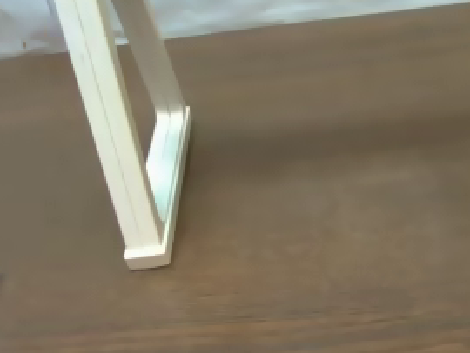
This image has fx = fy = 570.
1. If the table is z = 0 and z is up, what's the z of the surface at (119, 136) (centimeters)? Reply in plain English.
It's 8.3 centimetres up.
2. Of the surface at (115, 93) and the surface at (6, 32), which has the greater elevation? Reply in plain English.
The surface at (115, 93) is higher.
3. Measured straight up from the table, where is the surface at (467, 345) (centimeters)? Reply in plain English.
It's 0.0 centimetres up.
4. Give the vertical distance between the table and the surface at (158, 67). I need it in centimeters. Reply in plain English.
Its height is 6.3 centimetres.
